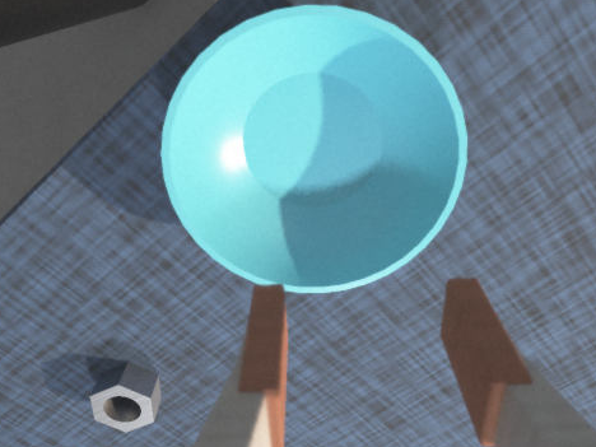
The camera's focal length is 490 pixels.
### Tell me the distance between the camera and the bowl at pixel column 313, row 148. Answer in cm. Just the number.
20.7

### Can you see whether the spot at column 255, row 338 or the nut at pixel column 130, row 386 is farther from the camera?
nut at pixel column 130, row 386

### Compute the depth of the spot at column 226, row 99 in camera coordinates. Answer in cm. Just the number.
19.0

